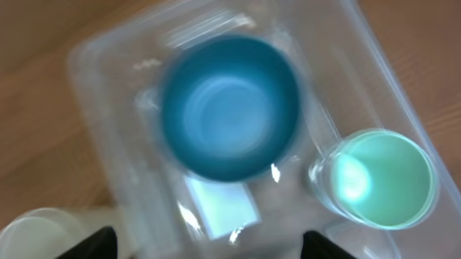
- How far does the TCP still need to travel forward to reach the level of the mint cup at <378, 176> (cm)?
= 15.4
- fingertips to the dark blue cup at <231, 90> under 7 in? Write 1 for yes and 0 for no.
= 0
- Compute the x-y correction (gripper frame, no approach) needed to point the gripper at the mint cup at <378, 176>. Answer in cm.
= right by 17.0, down by 7.2
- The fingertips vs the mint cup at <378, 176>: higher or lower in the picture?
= lower
